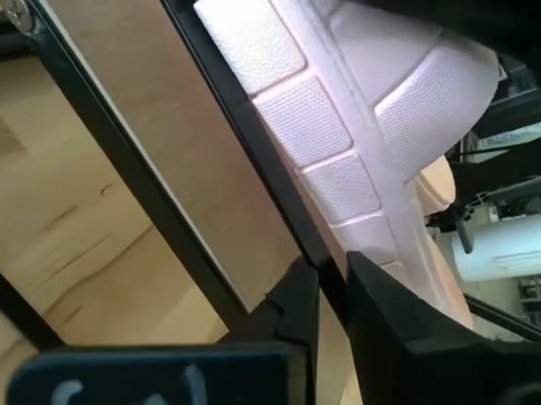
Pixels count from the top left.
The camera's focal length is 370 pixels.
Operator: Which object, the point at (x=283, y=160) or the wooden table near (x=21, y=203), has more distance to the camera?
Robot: wooden table near (x=21, y=203)
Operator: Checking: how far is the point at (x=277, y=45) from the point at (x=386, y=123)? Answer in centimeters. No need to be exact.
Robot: 3
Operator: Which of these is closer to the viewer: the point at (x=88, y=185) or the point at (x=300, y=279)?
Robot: point at (x=300, y=279)
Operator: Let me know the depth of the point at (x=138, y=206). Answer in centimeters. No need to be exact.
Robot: 26
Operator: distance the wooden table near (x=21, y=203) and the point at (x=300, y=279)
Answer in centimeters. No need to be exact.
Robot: 19
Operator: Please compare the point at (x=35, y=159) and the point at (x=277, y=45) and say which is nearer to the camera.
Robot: point at (x=277, y=45)
